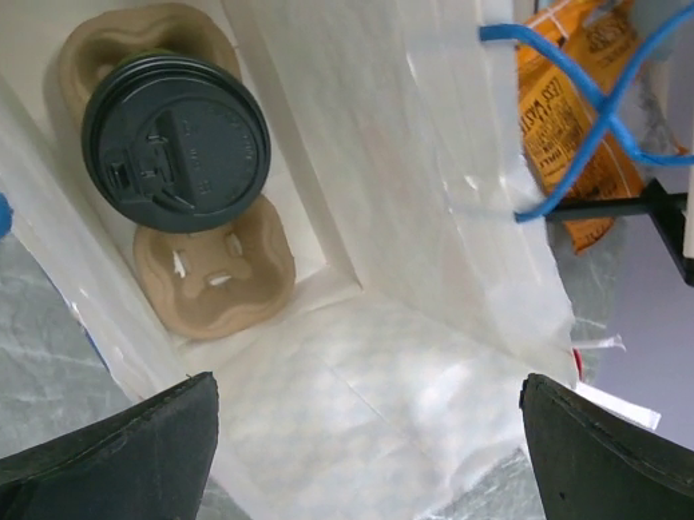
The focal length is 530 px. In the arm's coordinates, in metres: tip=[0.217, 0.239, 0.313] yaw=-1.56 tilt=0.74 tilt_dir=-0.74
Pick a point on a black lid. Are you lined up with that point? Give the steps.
Black lid: pixel (174, 133)
Spot straight below the gripper: (172, 219)
Error right in the picture ≈ -0.015 m
Error up in the picture ≈ 0.064 m
Picture right, in the arm's axes = (cos(yaw), sin(yaw)) = (cos(-1.56), sin(-1.56)) = (0.011, -1.000)
Picture up, in the arm's axes = (-sin(yaw), cos(yaw)) = (1.000, 0.011)
Move = error right × picture right + error up × picture up = -0.015 × (0.011, -1.000) + 0.064 × (1.000, 0.011) = (0.064, 0.016) m
Target = tip + move = (0.217, 0.239) + (0.064, 0.016) = (0.281, 0.255) m
Length of the move = √(0.064² + 0.016²) = 0.066 m
Lined up (within 0.02 m)? 0.066 ≥ 0.02, so no
